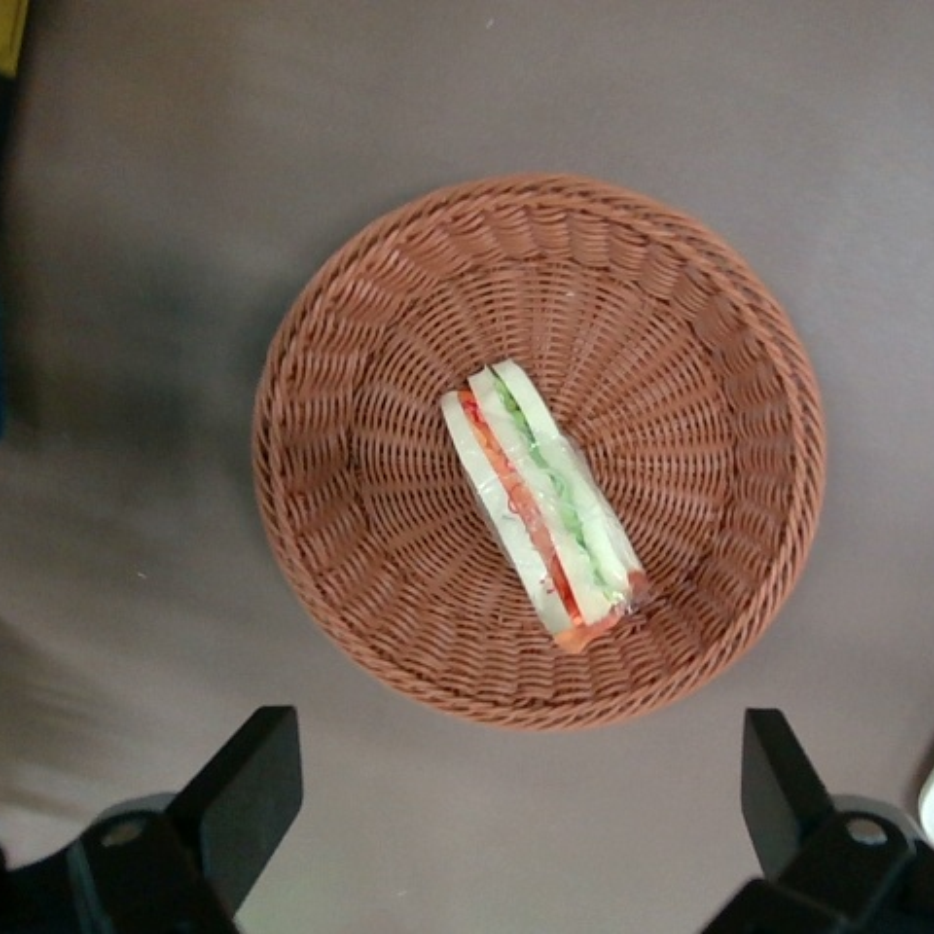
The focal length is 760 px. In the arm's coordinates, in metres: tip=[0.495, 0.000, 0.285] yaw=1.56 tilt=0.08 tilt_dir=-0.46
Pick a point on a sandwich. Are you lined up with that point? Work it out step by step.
Sandwich: pixel (539, 499)
Where the gripper would land: (568, 491)
Offset right in the image ≈ -0.014 m
Offset up in the image ≈ -0.003 m
Image right, in the arm's axes = (cos(yaw), sin(yaw)) = (cos(1.56), sin(1.56)) = (0.011, 1.000)
Image up, in the arm's axes = (-sin(yaw), cos(yaw)) = (-1.000, 0.011)
Move = offset right × image right + offset up × image up = -0.014 × (0.011, 1.000) + (-0.003) × (-1.000, 0.011) = (0.003, -0.014) m
New position = tip + move = (0.495, 0.000) + (0.003, -0.014) = (0.498, -0.014) m
Length of the move = √(0.003² + (-0.014)²) = 0.014 m
Lined up (within 0.02 m)? 0.014 < 0.02, so yes
